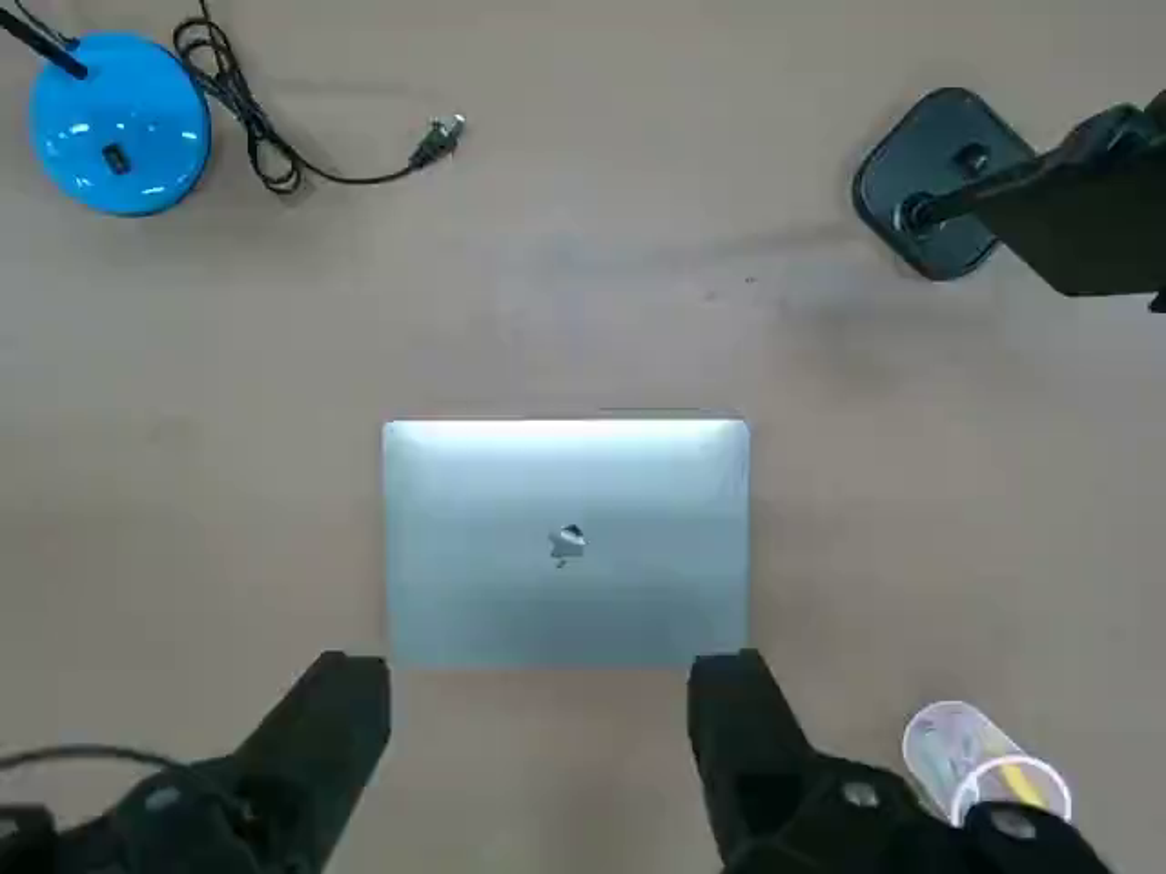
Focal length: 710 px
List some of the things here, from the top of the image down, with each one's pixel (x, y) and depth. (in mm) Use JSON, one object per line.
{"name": "black power cable", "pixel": [201, 46], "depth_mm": 562}
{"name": "blue desk lamp", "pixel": [119, 124], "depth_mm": 551}
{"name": "silver laptop", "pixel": [554, 543], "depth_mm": 593}
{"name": "clear plastic cup", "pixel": [959, 756], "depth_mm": 562}

